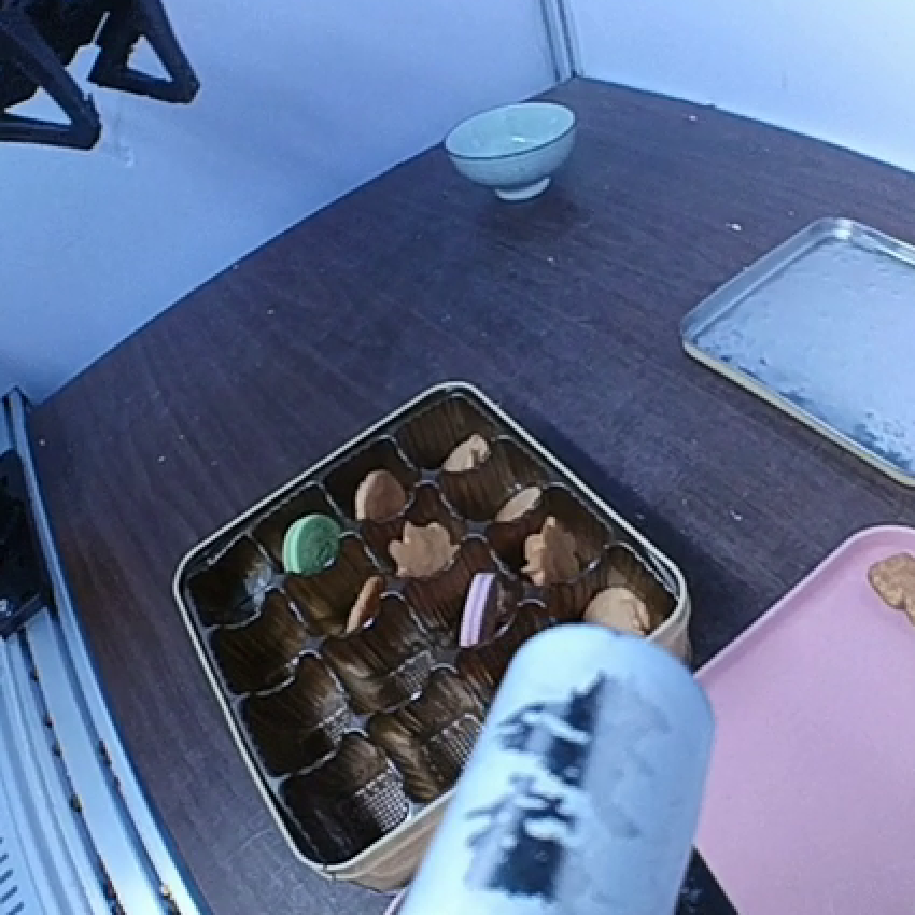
The pink tray near (855, 737) would end up on which side, left or right, if the picture were turned through 360°?
right
Which side edge of the image, right or left, would the pink tray near (855, 737) reach if pushed sideways along the longest route out?
left
